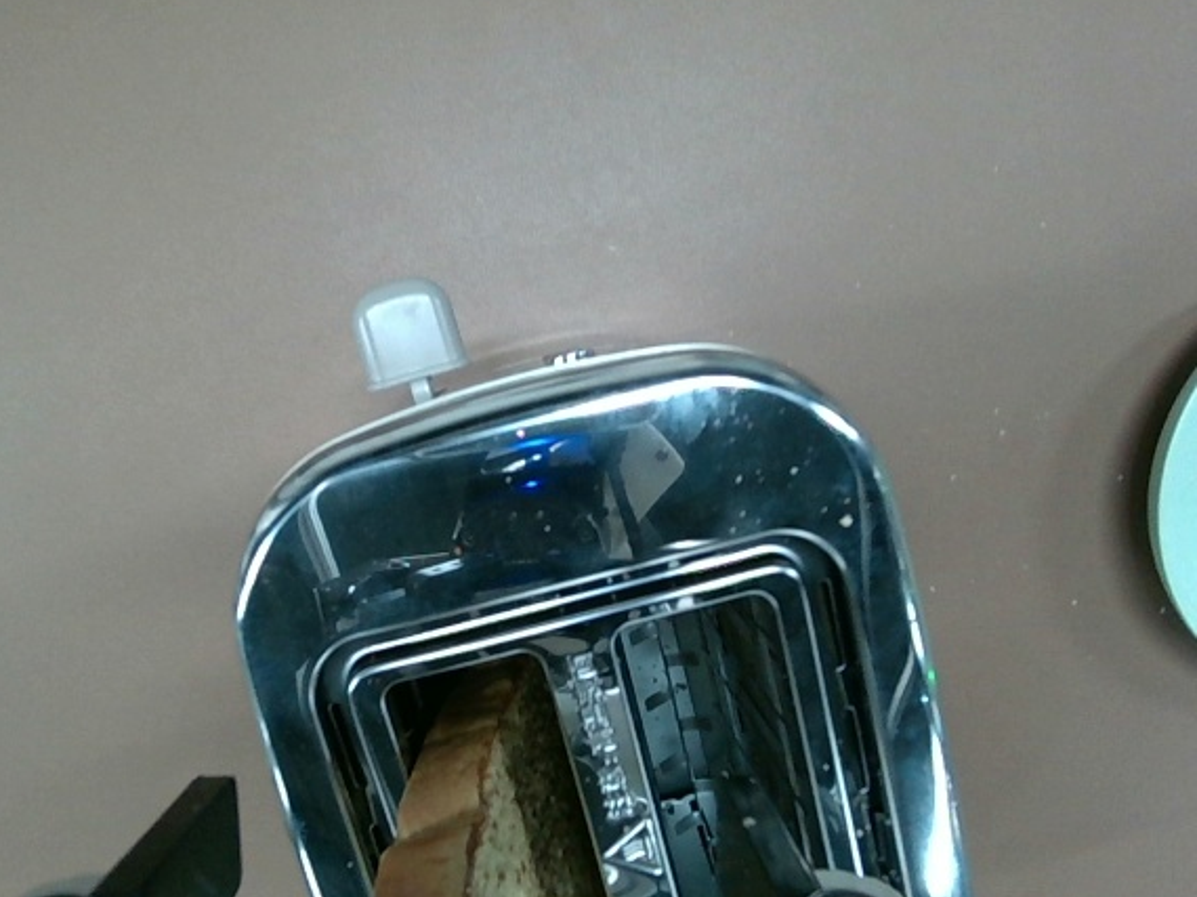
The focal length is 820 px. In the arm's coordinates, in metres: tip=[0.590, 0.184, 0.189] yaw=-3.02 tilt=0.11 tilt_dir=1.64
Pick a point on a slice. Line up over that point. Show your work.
Slice: pixel (490, 895)
Where the gripper would land: (485, 751)
Offset right in the image: about 0.002 m
Offset up in the image: about -0.018 m
Image right, in the arm's axes = (cos(yaw), sin(yaw)) = (cos(-3.02), sin(-3.02)) = (-0.993, -0.121)
Image up, in the arm's axes = (-sin(yaw), cos(yaw)) = (0.121, -0.993)
Move = offset right * image right + offset up * image up = 0.002 * (-0.993, -0.121) + (-0.018) * (0.121, -0.993) = (-0.004, 0.018) m
Goal = tip + move = (0.590, 0.184) + (-0.004, 0.018) = (0.586, 0.202) m
Length of the move = sqrt((-0.004)^2 + 0.018^2) = 0.018 m
Lined up already (within 0.02 m)? 0.018 < 0.02, so yes
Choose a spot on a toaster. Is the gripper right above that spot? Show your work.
Toaster: pixel (662, 524)
Where the gripper would land: (485, 751)
Offset right in the image: about 0.038 m
Offset up in the image: about 0.051 m
Image right, in the arm's axes = (cos(yaw), sin(yaw)) = (cos(-3.02), sin(-3.02)) = (-0.993, -0.121)
Image up, in the arm's axes = (-sin(yaw), cos(yaw)) = (0.121, -0.993)
Move = offset right * image right + offset up * image up = 0.038 * (-0.993, -0.121) + 0.051 * (0.121, -0.993) = (-0.032, -0.055) m
Goal = tip + move = (0.590, 0.184) + (-0.032, -0.055) = (0.558, 0.129) m
Length of the move = sqrt((-0.032)^2 + (-0.055)^2) = 0.064 m
Lined up (within 0.02 m)? 0.064 >= 0.02, so no
